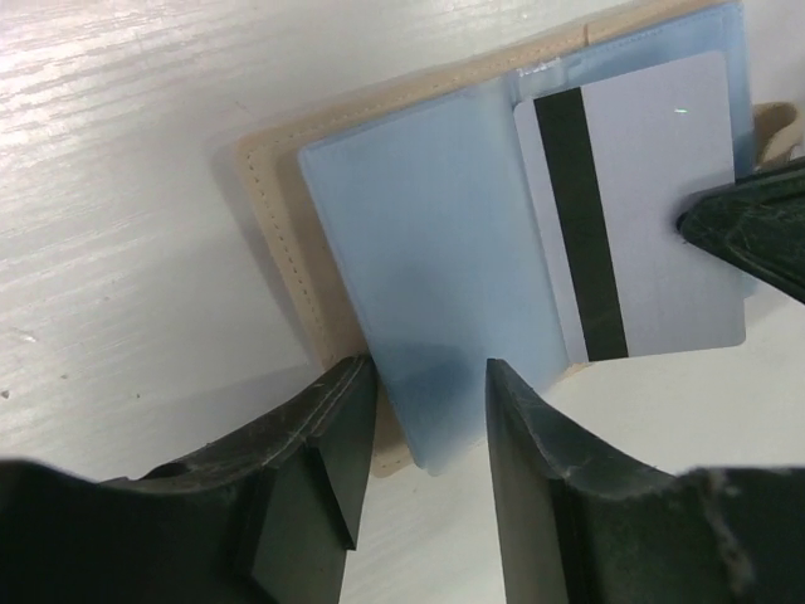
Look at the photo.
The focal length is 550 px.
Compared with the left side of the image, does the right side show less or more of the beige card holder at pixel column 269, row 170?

less

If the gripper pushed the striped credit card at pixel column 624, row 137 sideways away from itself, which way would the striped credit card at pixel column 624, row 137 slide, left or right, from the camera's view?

right

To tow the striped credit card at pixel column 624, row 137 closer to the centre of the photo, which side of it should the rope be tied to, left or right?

left

